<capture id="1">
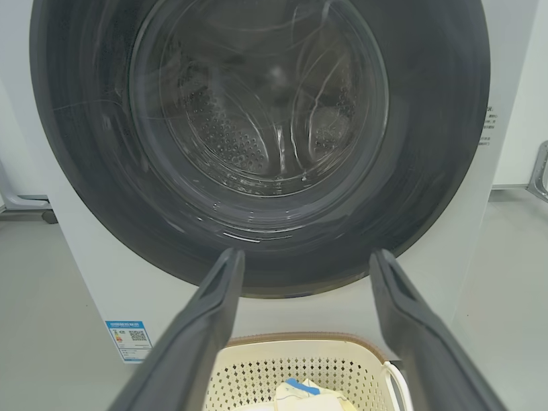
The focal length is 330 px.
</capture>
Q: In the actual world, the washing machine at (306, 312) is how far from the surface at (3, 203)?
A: 1.179 metres
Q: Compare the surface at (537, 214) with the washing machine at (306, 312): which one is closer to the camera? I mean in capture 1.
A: the washing machine at (306, 312)
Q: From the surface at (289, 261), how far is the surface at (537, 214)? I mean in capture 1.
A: 1.059 metres
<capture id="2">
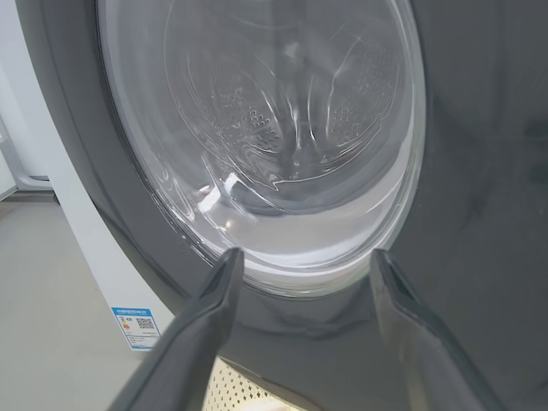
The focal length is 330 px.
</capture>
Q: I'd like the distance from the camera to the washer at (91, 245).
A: 0.479 metres
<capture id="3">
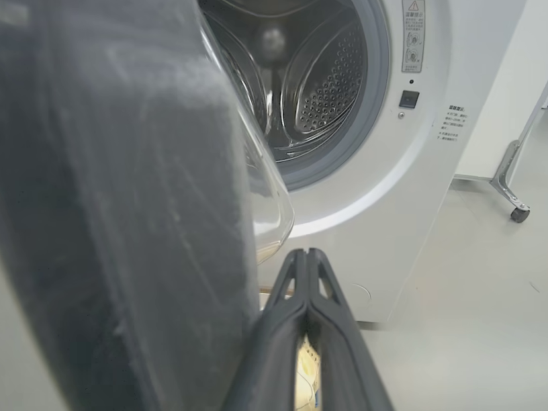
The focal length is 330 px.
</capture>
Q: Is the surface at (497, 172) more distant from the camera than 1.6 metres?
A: no
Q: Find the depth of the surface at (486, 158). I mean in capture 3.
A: 1.148 metres
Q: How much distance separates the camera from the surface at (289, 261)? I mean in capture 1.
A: 0.440 metres
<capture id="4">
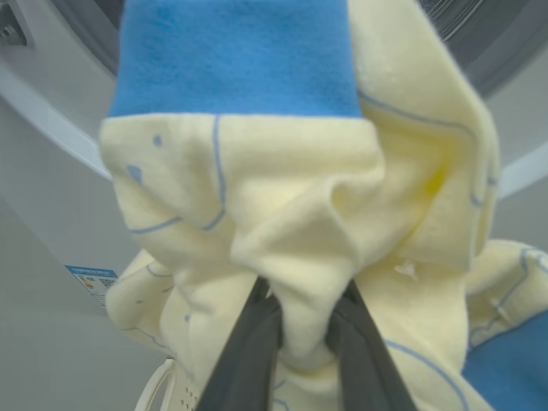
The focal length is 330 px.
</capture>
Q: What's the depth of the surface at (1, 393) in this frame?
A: 0.452 metres
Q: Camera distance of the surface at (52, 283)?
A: 0.571 metres
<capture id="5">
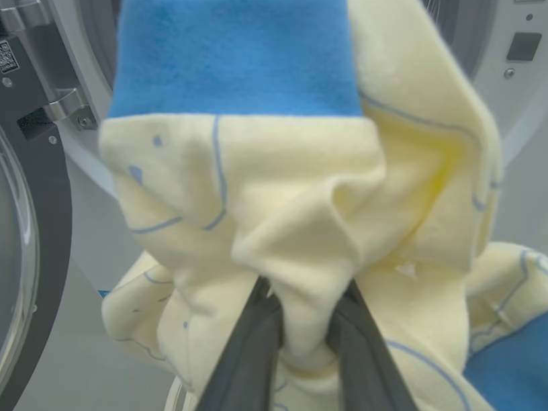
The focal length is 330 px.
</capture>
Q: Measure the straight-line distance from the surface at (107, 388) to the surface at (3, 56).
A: 0.490 metres
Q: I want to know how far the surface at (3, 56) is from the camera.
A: 0.249 metres
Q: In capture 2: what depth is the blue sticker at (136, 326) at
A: 0.564 metres
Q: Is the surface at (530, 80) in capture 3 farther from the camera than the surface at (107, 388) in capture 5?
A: yes
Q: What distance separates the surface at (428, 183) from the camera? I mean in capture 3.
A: 0.464 metres
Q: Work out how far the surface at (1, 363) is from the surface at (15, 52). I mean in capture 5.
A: 0.218 metres
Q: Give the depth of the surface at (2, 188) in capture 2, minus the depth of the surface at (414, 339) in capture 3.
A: 0.459 metres
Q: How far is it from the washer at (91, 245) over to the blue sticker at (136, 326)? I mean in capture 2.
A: 0.169 metres
